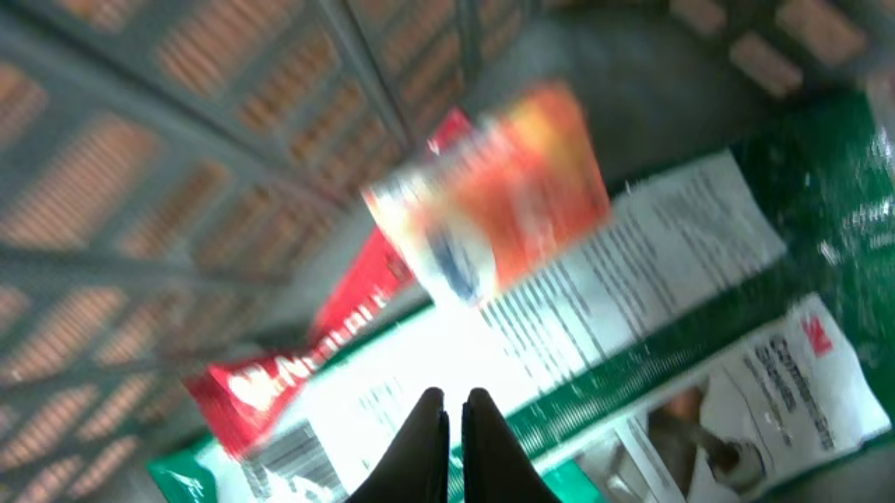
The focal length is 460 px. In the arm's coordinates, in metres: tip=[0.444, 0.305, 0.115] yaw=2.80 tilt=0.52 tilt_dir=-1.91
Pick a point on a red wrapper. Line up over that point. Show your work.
Red wrapper: pixel (315, 343)
Where the gripper would land: (447, 352)
Offset right in the picture: about -0.052 m
Offset up in the picture: about 0.003 m
Picture right, in the arm's axes = (cos(yaw), sin(yaw)) = (cos(2.80), sin(2.80)) = (-0.942, 0.335)
Picture up, in the arm's axes = (-sin(yaw), cos(yaw)) = (-0.335, -0.942)
Move = offset right * picture right + offset up * picture up = -0.052 * (-0.942, 0.335) + 0.003 * (-0.335, -0.942) = (0.048, -0.020) m
New position = tip + move = (0.444, 0.305) + (0.048, -0.020) = (0.492, 0.285) m
Distance to move = sqrt(0.048^2 + (-0.020)^2) = 0.052 m
Lined up already (within 0.02 m)? 0.052 >= 0.02, so no
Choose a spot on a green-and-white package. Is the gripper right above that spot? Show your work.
Green-and-white package: pixel (671, 266)
Where the gripper would land: (447, 352)
Offset right in the picture: about 0.085 m
Offset up in the picture: about 0.035 m
Picture right, in the arm's axes = (cos(yaw), sin(yaw)) = (cos(2.80), sin(2.80)) = (-0.942, 0.335)
Picture up, in the arm's axes = (-sin(yaw), cos(yaw)) = (-0.335, -0.942)
Move = offset right * picture right + offset up * picture up = 0.085 * (-0.942, 0.335) + 0.035 * (-0.335, -0.942) = (-0.092, -0.004) m
New position = tip + move = (0.444, 0.305) + (-0.092, -0.004) = (0.352, 0.301) m
Distance to move = sqrt((-0.092)^2 + (-0.004)^2) = 0.092 m
Lined up (within 0.02 m)? 0.092 >= 0.02, so no
